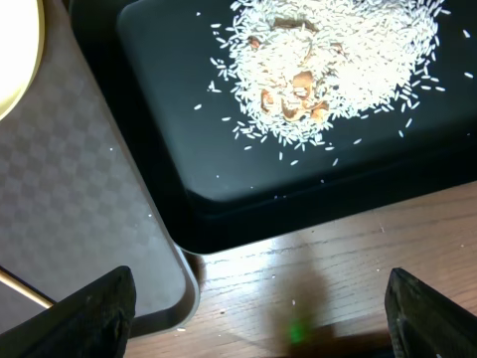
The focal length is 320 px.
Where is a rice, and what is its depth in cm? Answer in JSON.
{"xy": [355, 43], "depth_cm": 21.8}
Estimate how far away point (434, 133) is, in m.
0.243
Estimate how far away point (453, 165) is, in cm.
23.4
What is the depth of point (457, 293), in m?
0.300
